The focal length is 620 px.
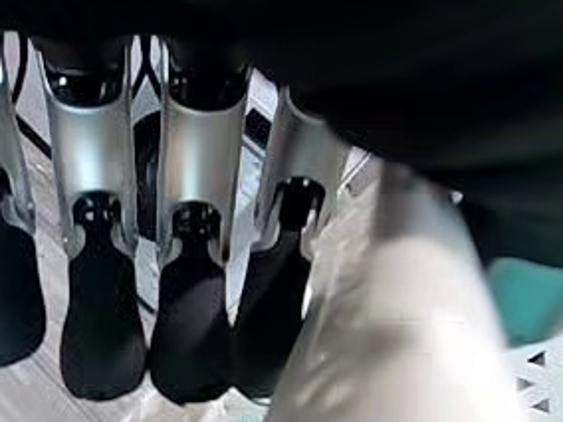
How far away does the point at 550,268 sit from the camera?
0.087 m

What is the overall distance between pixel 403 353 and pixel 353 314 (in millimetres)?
11

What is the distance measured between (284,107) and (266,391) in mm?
49

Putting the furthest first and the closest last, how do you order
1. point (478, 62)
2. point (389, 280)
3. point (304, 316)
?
point (304, 316) → point (389, 280) → point (478, 62)

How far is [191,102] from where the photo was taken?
0.102m

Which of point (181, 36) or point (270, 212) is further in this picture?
point (270, 212)

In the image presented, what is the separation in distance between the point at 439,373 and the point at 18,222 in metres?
0.074

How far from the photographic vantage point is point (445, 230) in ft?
0.289

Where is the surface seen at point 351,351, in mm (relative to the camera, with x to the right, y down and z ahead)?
(8, 17, 75)

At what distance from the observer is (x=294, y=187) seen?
0.361ft

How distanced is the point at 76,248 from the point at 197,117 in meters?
0.032

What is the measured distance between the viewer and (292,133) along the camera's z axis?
10.5 cm

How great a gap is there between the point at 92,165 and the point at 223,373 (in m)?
0.043

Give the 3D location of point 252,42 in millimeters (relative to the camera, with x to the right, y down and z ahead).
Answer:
(-3, -17, 70)

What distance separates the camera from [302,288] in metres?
0.111

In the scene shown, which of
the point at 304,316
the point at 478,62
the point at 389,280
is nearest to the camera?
the point at 478,62

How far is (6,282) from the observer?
0.100 meters

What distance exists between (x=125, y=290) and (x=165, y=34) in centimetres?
5.1

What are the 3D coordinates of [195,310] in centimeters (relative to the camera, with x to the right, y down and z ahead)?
(-1.5, 1.7, 10.8)

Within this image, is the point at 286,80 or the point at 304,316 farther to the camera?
the point at 304,316

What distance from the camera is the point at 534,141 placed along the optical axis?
67 millimetres

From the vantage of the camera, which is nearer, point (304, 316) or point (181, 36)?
point (181, 36)

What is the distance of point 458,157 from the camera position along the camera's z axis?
2.81 inches
